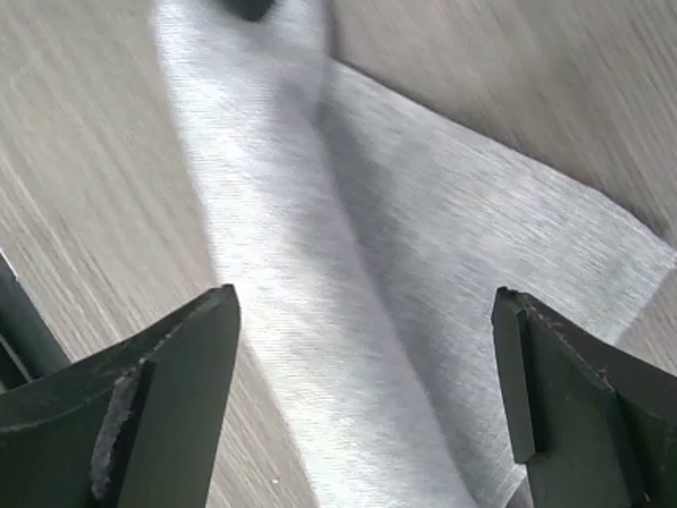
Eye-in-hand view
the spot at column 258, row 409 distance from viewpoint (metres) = 0.252
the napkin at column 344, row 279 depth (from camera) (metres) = 0.190
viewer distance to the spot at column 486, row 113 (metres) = 0.193
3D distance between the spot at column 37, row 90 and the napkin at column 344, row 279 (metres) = 0.145
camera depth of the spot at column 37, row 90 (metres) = 0.240
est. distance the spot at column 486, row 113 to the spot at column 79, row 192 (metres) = 0.159
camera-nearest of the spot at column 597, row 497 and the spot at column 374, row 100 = spot at column 597, row 497
